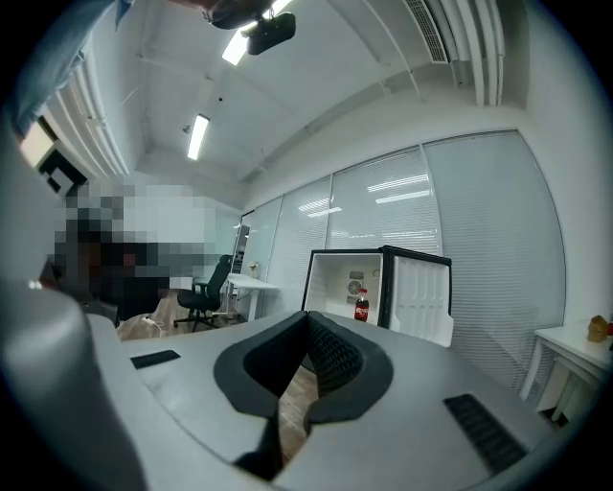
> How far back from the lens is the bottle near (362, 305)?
63.4 cm
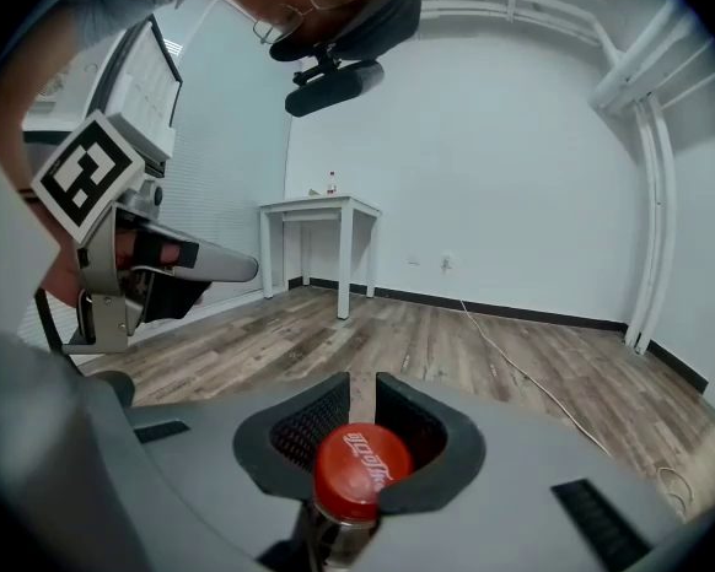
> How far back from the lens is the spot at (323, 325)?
106.2 cm
